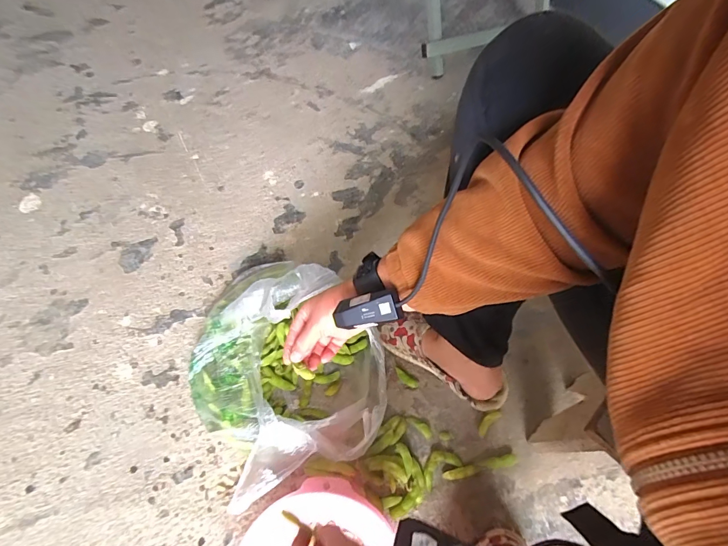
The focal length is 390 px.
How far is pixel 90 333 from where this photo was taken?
641 millimetres

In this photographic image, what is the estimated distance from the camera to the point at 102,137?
864mm

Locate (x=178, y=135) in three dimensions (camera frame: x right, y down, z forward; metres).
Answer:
(-0.415, -0.309, 0.875)

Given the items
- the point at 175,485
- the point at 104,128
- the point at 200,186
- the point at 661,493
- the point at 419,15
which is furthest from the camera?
the point at 419,15

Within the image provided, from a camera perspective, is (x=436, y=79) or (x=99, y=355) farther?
(x=436, y=79)

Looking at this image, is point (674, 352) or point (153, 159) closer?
point (674, 352)

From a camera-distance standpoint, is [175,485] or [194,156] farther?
[194,156]

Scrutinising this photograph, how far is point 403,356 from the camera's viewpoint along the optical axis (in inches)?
24.36

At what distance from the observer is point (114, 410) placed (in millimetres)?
583

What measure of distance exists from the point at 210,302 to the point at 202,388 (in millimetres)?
162

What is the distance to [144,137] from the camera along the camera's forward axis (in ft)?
2.88

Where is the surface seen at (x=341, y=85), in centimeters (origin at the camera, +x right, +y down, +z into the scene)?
(-5.7, -47.4, 98.6)

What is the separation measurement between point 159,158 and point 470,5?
3.475 feet

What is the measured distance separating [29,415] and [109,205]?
39.8 centimetres

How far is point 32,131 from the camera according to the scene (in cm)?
87.1

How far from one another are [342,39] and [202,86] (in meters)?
0.41

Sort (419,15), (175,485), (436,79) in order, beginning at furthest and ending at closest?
1. (419,15)
2. (436,79)
3. (175,485)

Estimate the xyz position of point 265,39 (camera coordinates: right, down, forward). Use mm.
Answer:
(-277, -659, 1101)

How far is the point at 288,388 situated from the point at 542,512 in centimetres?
39.9

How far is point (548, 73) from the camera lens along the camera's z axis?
1.112 feet

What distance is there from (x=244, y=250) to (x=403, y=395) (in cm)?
38.7

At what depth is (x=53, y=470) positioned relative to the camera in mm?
543

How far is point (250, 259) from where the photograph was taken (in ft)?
2.34
